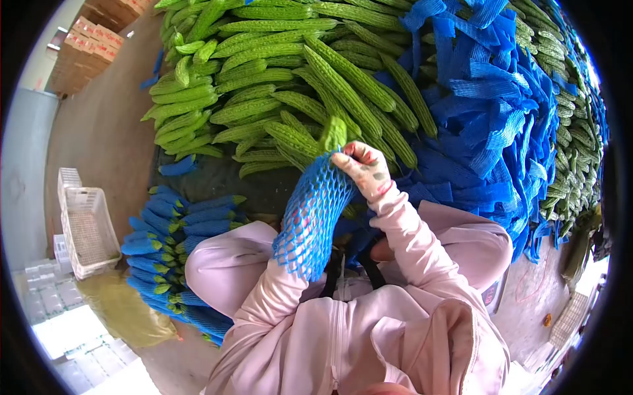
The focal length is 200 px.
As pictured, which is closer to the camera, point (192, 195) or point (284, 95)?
point (284, 95)

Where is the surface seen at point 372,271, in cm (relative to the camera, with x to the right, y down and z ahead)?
(14.1, 17.5, 40.2)

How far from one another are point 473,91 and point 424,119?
0.171m

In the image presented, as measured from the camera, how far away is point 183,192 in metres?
0.811

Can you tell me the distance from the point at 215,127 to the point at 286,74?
1.291 feet

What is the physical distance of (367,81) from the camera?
432 millimetres

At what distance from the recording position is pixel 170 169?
30.86 inches

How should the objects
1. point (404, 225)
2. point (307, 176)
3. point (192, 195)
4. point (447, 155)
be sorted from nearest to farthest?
point (404, 225)
point (307, 176)
point (447, 155)
point (192, 195)

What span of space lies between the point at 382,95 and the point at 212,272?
1.743 ft

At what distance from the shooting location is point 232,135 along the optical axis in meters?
0.601

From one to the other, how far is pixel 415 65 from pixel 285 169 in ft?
1.874

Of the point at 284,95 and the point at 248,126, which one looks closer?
the point at 284,95

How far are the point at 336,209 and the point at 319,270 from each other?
103 mm

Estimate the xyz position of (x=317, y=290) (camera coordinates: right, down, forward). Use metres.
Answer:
(0.021, 0.234, 0.435)

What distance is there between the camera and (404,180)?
1.772 ft

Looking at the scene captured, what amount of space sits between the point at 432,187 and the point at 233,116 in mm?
620

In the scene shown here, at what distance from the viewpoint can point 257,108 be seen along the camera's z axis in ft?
1.845

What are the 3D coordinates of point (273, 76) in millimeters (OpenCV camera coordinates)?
(-101, -330, 511)

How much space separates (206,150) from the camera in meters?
0.747

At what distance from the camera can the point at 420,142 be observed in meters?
0.509

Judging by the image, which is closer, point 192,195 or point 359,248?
point 359,248

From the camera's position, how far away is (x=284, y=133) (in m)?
0.502

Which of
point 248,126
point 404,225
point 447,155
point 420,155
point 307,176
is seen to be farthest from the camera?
point 248,126
